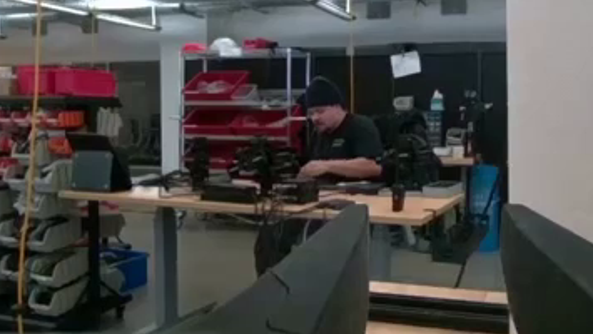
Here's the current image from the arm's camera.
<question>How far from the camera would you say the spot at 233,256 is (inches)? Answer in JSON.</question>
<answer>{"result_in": 171.4}</answer>
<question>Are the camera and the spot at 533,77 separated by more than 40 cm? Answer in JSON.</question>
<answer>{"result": false}</answer>
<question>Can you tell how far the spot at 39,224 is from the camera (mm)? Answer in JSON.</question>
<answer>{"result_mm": 3055}</answer>
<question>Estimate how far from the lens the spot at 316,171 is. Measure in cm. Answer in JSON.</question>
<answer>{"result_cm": 261.2}</answer>
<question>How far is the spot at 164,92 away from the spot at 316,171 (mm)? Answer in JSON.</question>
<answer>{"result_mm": 3425}</answer>
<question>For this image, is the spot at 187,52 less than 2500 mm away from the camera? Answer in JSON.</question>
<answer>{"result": false}</answer>
